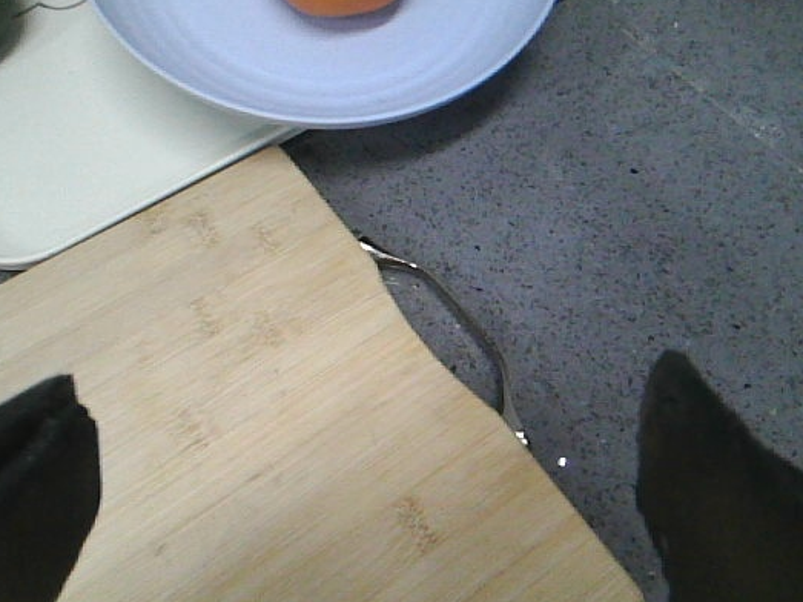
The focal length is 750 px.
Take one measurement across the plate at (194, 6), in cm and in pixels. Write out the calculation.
Actual size ≈ 18.5 cm
Opposite edges: (115, 35), (533, 35)
Size in pixels = 533 - 115 = 418 px
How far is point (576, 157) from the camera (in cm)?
35.8
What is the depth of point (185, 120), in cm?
37.0
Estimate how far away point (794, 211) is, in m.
0.339
